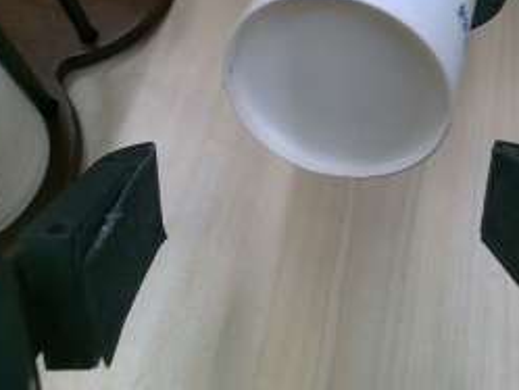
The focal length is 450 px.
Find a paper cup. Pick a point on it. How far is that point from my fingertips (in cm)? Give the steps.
Where the fingertips would meet: pixel (316, 169), depth ≈ 11.4 cm
Paper cup: pixel (347, 59), depth ≈ 10.0 cm
Ahead = object depth - fingertip depth = 10.0 - 11.4 = -1.4 cm
Right of the fingertips ≈ 0.6 cm
Down from the fingertips ≈ -2.5 cm
Straight-line distance = sqrt(ahead^2 + right^2 + down^2) = sqrt((-1.4)^2 + 0.6^2 + (-2.5)^2) = 2.9 cm
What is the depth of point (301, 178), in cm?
19.6
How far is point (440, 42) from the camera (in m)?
0.092
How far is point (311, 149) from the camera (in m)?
0.120
